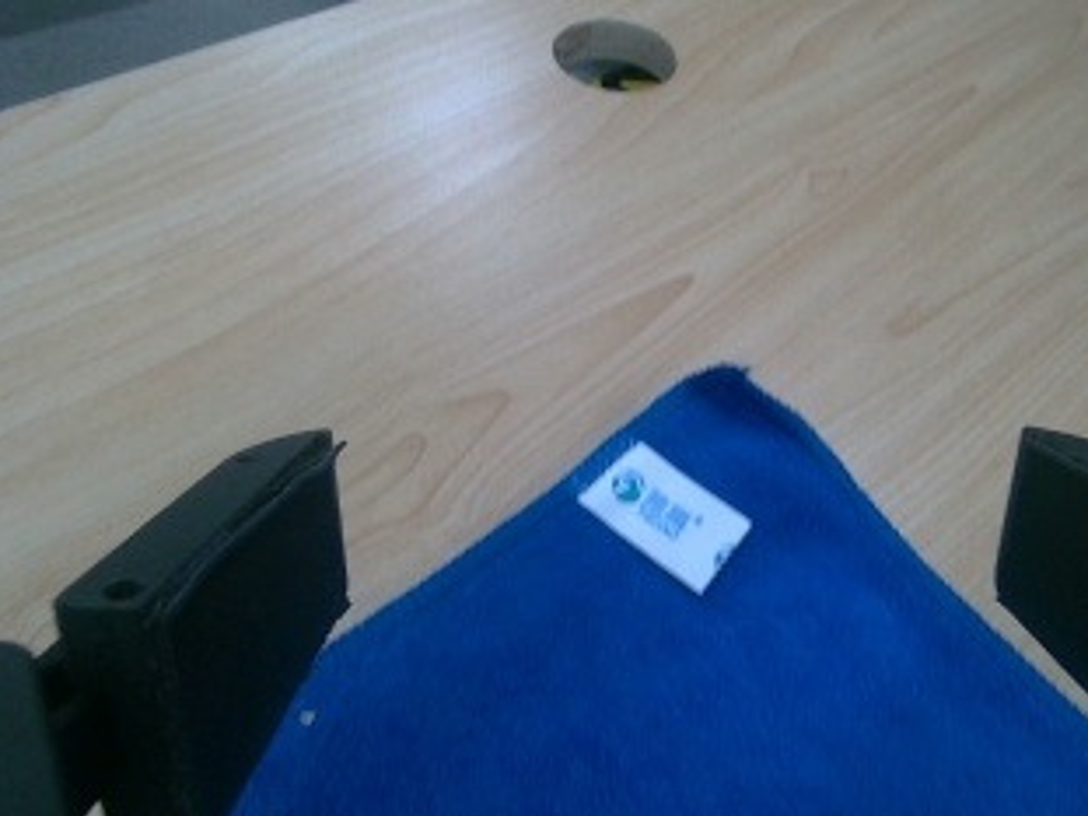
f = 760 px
How wide is the small white label seen at (676, 523) where the fingers would close on it? Say it as you would aloud. Answer: twenty-one millimetres
In the real world, how long is the small white label seen at (676, 523)? Say it as you would aloud. Answer: thirty-six millimetres
